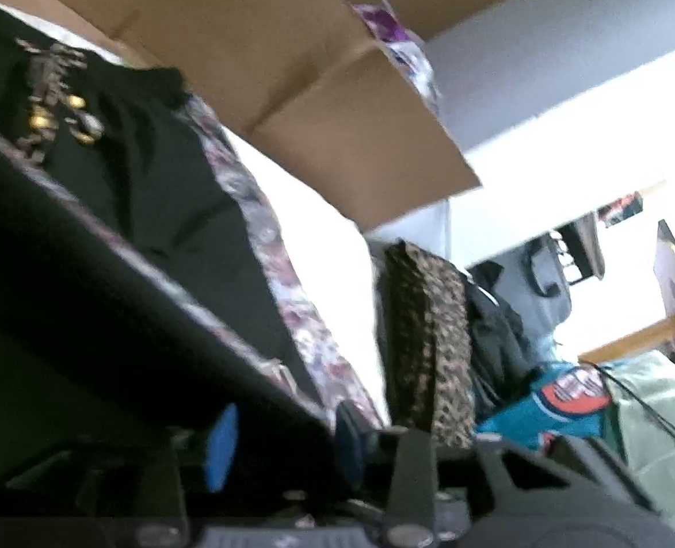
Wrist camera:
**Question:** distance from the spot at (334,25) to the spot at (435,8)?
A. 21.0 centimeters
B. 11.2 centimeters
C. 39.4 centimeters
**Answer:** C

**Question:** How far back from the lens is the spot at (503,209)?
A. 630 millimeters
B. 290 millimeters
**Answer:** A

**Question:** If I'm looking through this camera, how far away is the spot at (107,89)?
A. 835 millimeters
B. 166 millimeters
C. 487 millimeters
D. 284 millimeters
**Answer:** D

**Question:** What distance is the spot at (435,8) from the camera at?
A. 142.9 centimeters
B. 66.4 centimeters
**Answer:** B

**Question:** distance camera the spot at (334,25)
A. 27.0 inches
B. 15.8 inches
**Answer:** B

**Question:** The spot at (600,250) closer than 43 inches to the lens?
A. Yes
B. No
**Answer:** A

